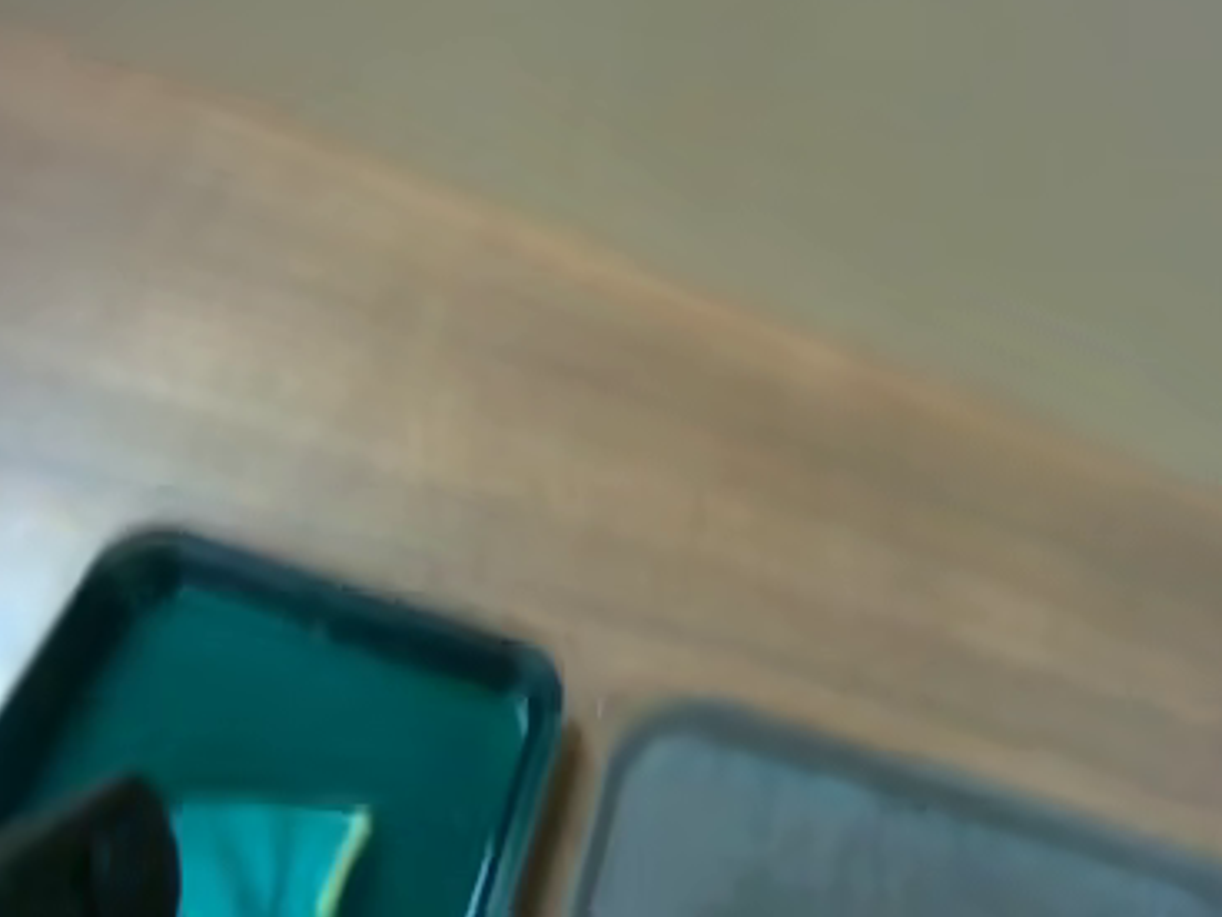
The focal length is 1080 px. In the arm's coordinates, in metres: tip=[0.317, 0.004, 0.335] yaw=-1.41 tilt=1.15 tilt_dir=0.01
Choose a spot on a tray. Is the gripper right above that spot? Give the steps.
Tray: at (230, 676)
Going straight down, the gripper lands: below the picture
Error right in the picture ≈ -0.088 m
Error up in the picture ≈ 0.163 m
Picture right, in the arm's axes = (cos(yaw), sin(yaw)) = (cos(-1.41), sin(-1.41)) = (0.160, -0.987)
Picture up, in the arm's axes = (-sin(yaw), cos(yaw)) = (0.987, 0.160)
Move = error right * picture right + error up * picture up = -0.088 * (0.160, -0.987) + 0.163 * (0.987, 0.160) = (0.147, 0.113) m
Target = tip + move = (0.317, 0.004) + (0.147, 0.113) = (0.464, 0.117) m
Distance to move = sqrt(0.147^2 + 0.113^2) = 0.185 m
Lined up (within 0.02 m)? 0.185 >= 0.02, so no
